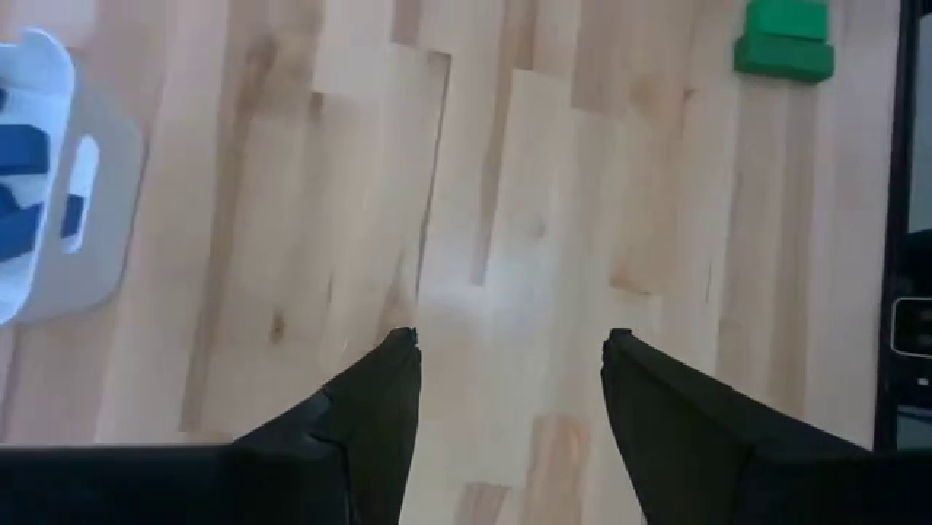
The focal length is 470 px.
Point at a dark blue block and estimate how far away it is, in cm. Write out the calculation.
Position in the image: (24, 139)
Opposite edges: (24, 126), (24, 174)
Apparent size = 174 - 126 = 48 px
Physical size ≈ 2.6 cm
Distance from the camera = focal length × physical size / apparent size = 470 × 2.6 / 48 = 25.5 cm
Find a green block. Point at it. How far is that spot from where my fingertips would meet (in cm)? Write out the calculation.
Where the fingertips would meet: at (514, 349), depth ≈ 11.0 cm
Green block: at (781, 57), depth ≈ 35.1 cm
Ahead = object depth - fingertip depth = 35.1 - 11.0 = 24.1 cm
Right of the fingertips ≈ 22.4 cm
Down from the fingertips ≈ -17.6 cm
Straight-line distance = √(ahead² + right² + down²) = √(24.1² + 22.4² + (-17.6)²) = 37.3 cm
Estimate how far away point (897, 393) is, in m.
0.364
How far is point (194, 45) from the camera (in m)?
0.295
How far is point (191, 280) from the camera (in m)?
0.287
